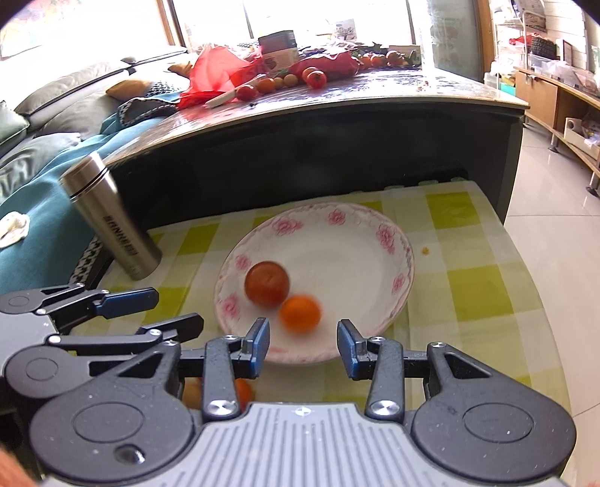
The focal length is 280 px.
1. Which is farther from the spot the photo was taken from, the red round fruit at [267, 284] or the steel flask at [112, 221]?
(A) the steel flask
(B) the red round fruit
(A)
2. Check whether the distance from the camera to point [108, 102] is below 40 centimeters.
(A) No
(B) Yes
(A)
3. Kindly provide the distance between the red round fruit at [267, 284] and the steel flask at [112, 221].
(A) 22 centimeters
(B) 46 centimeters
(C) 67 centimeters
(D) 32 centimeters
(A)
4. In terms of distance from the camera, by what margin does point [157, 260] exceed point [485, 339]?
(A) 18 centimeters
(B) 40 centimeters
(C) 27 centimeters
(A)
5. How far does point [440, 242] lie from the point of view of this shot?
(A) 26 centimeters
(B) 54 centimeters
(A)
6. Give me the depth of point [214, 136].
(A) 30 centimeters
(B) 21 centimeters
(A)
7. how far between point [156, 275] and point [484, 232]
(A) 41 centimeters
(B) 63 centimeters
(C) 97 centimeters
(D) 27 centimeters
(A)
